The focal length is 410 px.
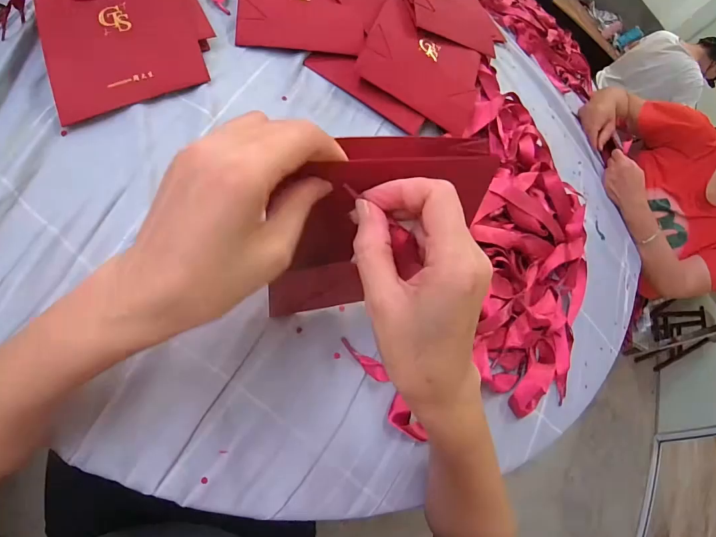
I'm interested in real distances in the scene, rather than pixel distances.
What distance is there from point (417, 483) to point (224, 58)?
0.425m

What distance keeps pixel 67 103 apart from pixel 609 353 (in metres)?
0.692

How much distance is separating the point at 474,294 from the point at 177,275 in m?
0.131

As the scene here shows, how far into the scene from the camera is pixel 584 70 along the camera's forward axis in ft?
2.483

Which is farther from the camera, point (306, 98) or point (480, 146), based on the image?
point (306, 98)

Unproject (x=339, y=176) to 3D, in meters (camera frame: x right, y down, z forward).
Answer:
(-0.010, -0.049, 0.216)

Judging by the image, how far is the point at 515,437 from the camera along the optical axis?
375 millimetres

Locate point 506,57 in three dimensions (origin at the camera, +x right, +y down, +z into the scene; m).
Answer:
(0.273, -0.369, 0.629)

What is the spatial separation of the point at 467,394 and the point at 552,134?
1.820 feet

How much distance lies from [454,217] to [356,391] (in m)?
0.175

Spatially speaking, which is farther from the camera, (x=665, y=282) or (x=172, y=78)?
(x=665, y=282)

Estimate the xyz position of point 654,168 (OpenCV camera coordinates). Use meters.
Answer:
(0.638, -0.209, 0.690)

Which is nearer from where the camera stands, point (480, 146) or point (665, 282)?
point (480, 146)

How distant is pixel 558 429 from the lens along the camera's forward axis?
0.402 m

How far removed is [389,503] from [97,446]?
223 millimetres

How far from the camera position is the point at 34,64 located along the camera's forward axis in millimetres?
257

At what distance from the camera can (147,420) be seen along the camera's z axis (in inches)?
9.17

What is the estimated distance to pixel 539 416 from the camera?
0.393 m

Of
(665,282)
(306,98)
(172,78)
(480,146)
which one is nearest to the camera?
(480,146)

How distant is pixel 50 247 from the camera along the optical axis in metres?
0.230

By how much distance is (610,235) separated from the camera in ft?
1.974

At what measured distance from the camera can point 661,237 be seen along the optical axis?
620mm

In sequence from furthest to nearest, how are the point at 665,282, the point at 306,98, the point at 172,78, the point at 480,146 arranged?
the point at 665,282 > the point at 306,98 > the point at 172,78 > the point at 480,146
